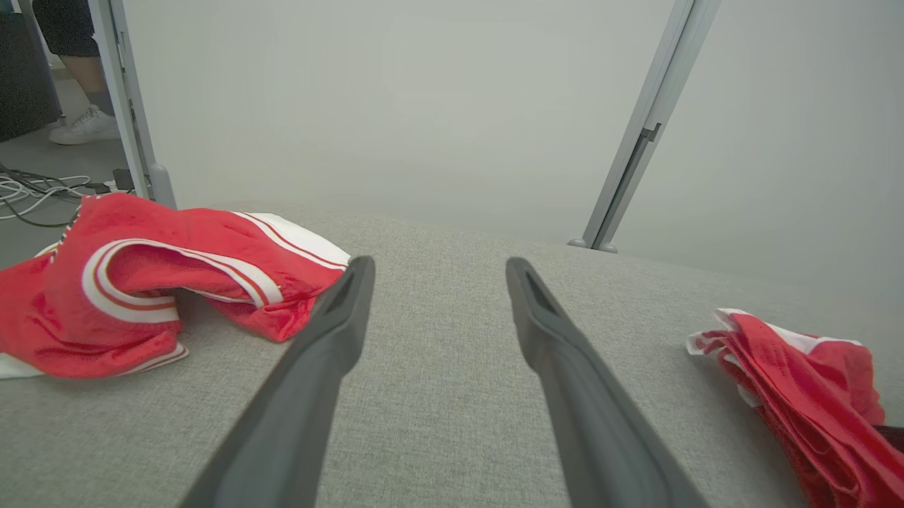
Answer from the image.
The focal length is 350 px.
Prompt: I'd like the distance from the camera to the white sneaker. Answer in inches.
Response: ~56.1 in

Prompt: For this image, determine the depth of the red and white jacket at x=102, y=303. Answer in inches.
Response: ~7.2 in

